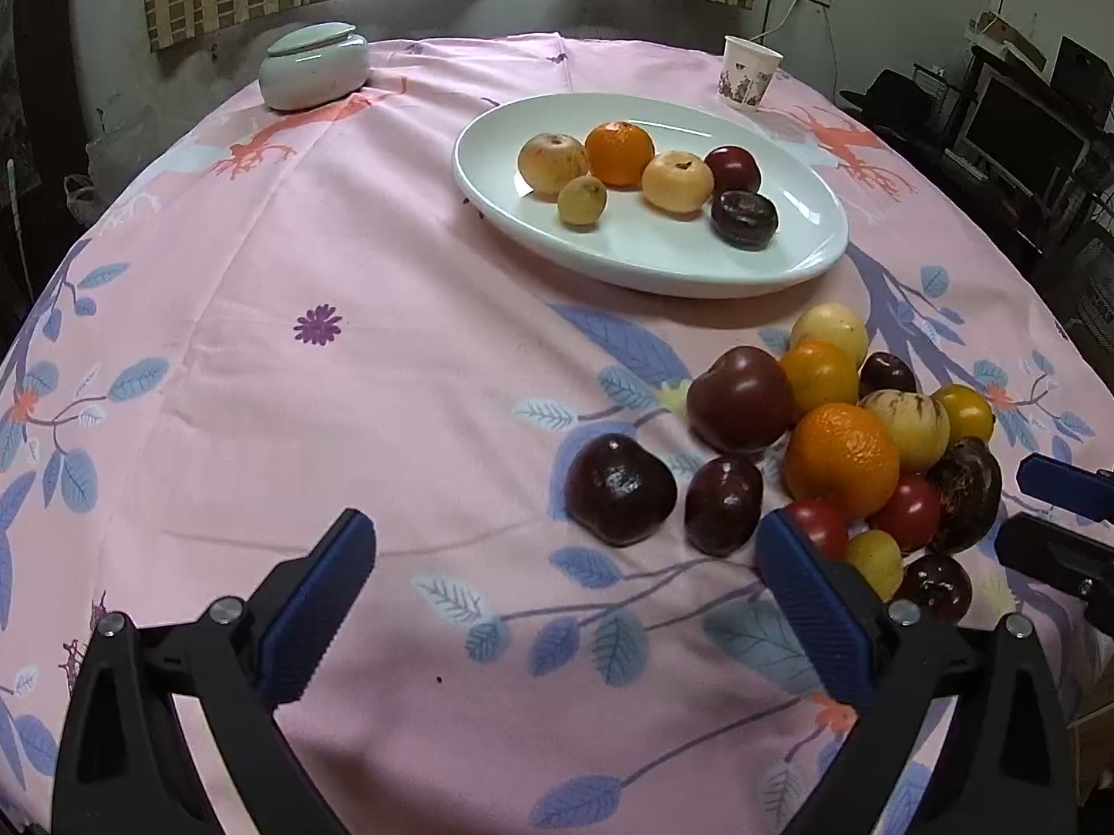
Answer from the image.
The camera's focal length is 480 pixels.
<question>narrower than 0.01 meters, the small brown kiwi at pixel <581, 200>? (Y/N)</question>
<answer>N</answer>
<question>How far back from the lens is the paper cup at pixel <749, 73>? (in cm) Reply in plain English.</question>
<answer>Measured from the camera, the paper cup at pixel <749, 73> is 42.9 centimeters away.</answer>
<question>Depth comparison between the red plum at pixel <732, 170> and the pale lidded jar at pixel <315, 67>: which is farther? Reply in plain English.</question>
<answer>Of the red plum at pixel <732, 170> and the pale lidded jar at pixel <315, 67>, the one with the larger depth is the pale lidded jar.</answer>
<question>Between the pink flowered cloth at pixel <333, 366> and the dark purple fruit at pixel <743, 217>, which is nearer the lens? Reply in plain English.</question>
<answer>Looking at the dark purple fruit at pixel <743, 217> and the pink flowered cloth at pixel <333, 366>, what sits nearer the lens is the pink flowered cloth.</answer>
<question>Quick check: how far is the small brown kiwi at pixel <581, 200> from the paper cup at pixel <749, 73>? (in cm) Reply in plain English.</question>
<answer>The vector from the small brown kiwi at pixel <581, 200> to the paper cup at pixel <749, 73> has a length of 37.1 centimeters.</answer>
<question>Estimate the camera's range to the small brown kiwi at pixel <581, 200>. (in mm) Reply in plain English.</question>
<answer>The z-distance from the camera to the small brown kiwi at pixel <581, 200> is 245 millimeters.</answer>
